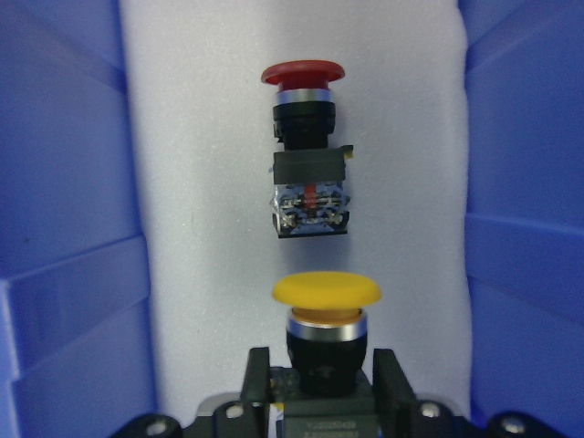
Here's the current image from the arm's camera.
Pixel [411, 97] lies at roughly 218 mm from the camera.
Pixel [189, 114] appears at a camera distance of 217 mm.
Of pixel [105, 307] and pixel [55, 173], the one with the larger depth is pixel [105, 307].
Looking through the camera, pixel [370, 140] is about 220 mm away.
The straight-line distance between pixel [171, 397] and pixel [353, 123] is 175 mm.
The camera is separated from pixel [171, 397] by 228 mm.
